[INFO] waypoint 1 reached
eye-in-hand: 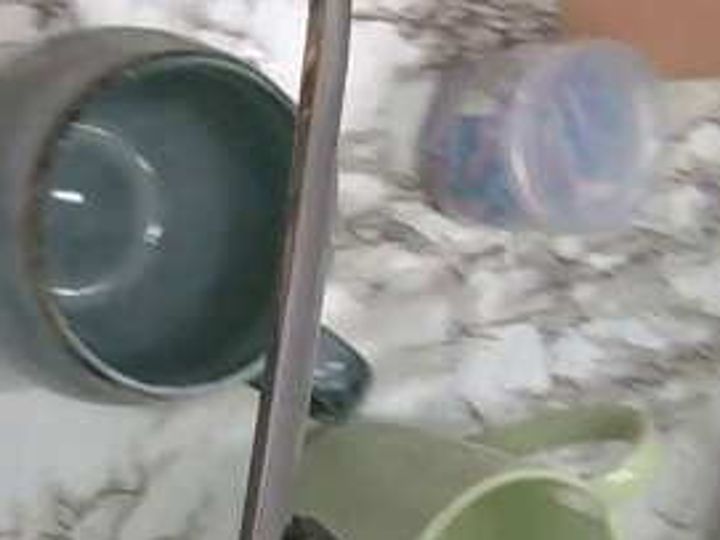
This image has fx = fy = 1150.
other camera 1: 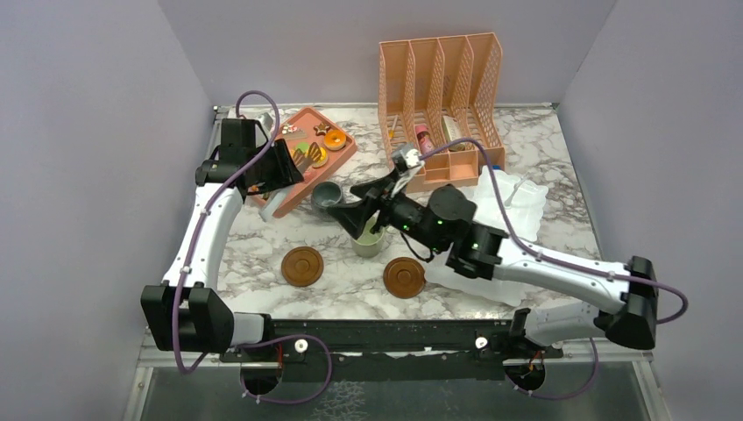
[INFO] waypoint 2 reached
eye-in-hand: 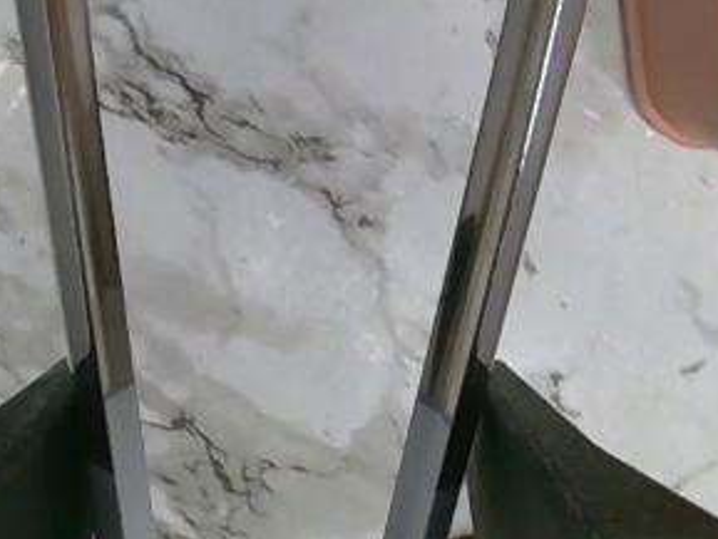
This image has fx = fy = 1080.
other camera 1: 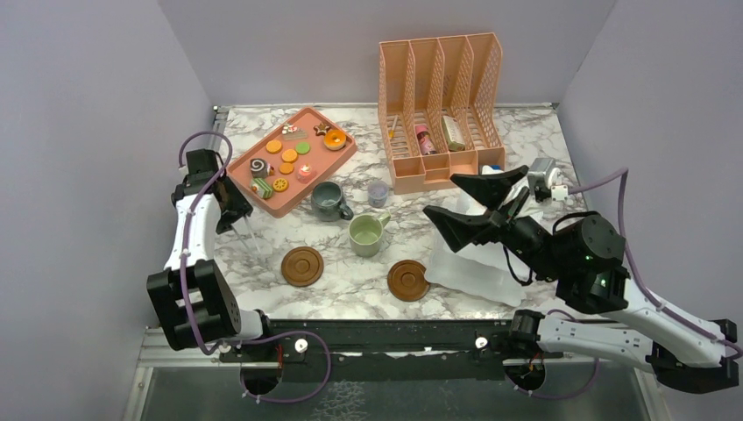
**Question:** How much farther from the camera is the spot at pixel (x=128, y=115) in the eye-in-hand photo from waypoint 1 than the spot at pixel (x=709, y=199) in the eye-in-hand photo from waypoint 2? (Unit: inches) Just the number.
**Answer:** 2.8

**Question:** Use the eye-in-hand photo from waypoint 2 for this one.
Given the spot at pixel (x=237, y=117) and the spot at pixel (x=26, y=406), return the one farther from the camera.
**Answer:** spot at pixel (x=237, y=117)

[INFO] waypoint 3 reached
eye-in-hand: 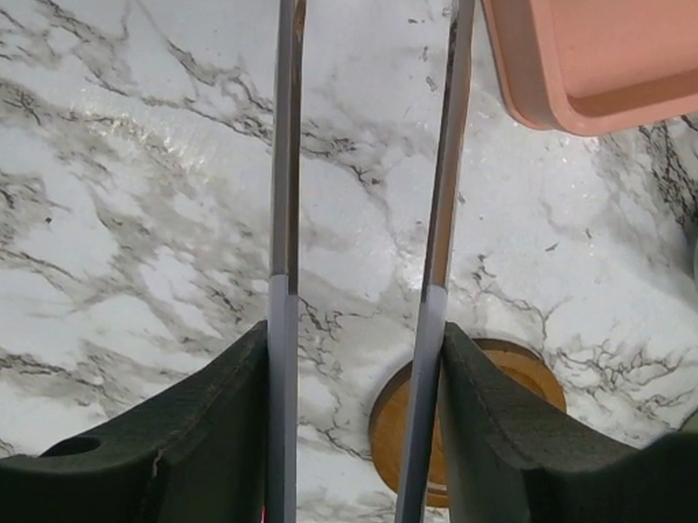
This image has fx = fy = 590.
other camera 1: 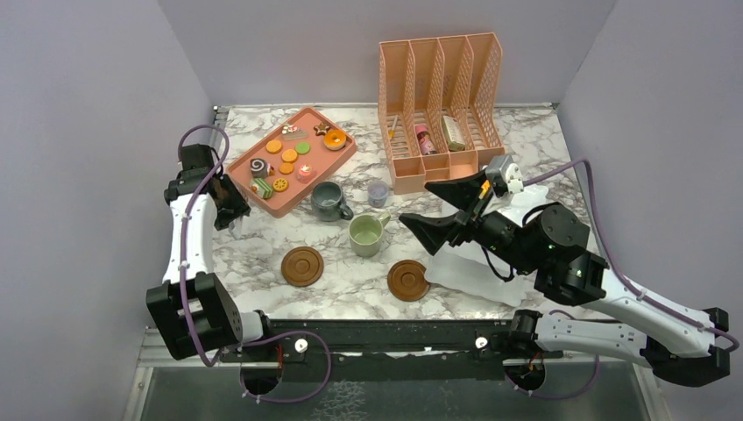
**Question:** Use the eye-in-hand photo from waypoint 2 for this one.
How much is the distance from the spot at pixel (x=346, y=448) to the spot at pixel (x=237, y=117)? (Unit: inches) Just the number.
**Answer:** 3.5

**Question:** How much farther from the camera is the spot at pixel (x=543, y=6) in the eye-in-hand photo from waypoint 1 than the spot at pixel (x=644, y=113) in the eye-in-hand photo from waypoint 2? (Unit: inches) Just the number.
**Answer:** 7.6

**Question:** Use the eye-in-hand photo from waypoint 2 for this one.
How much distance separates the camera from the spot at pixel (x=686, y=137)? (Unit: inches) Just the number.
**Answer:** 9.5

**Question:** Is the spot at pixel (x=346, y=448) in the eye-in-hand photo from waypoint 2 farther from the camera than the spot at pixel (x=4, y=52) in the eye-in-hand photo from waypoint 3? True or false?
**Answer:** true

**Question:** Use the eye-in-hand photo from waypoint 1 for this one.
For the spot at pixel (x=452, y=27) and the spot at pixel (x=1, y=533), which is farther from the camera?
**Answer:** spot at pixel (x=452, y=27)

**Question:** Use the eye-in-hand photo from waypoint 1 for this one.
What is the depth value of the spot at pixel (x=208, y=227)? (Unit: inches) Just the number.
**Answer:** 13.1

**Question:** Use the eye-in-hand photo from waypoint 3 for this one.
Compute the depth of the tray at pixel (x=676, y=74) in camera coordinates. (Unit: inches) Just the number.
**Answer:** 9.2

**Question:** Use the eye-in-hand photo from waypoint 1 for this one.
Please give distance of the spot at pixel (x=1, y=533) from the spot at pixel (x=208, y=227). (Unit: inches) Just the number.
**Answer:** 4.4

